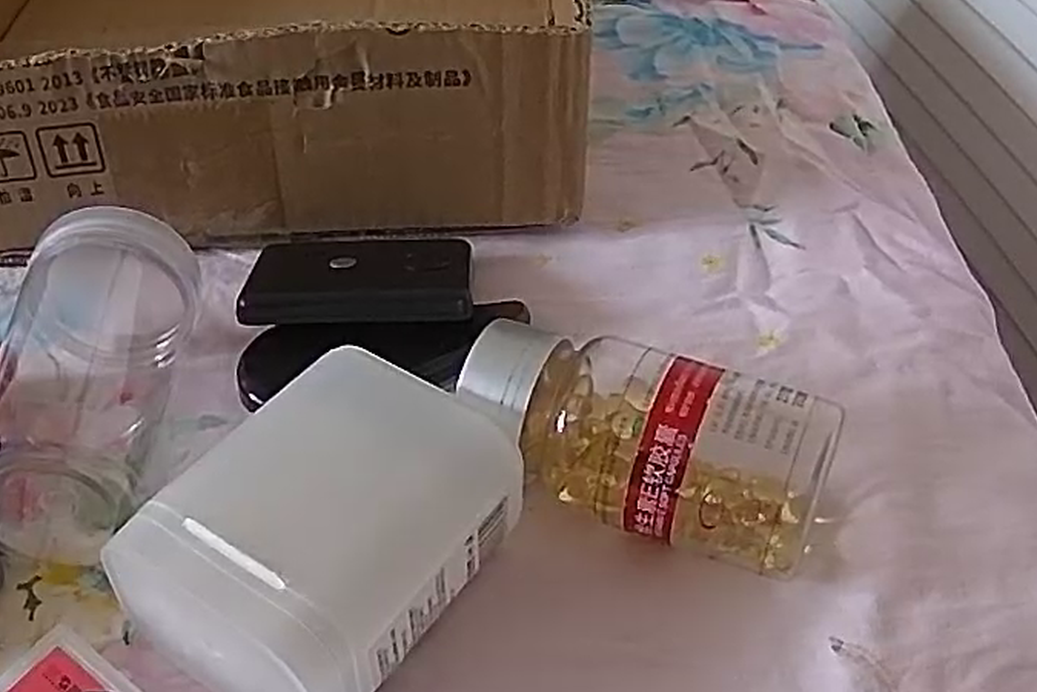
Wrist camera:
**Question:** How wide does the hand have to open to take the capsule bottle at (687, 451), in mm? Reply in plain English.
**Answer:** To grasp the capsule bottle at (687, 451), the gripper must open about 45 mm.

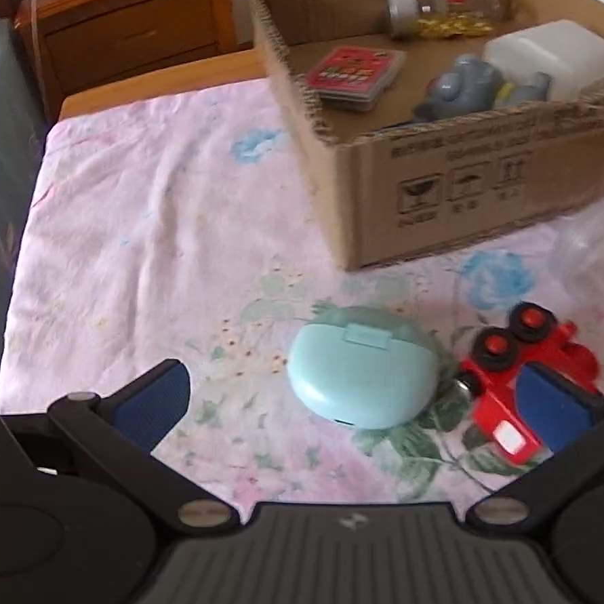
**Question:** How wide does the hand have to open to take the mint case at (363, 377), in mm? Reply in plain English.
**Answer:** To grasp the mint case at (363, 377), the gripper must open about 60 mm.

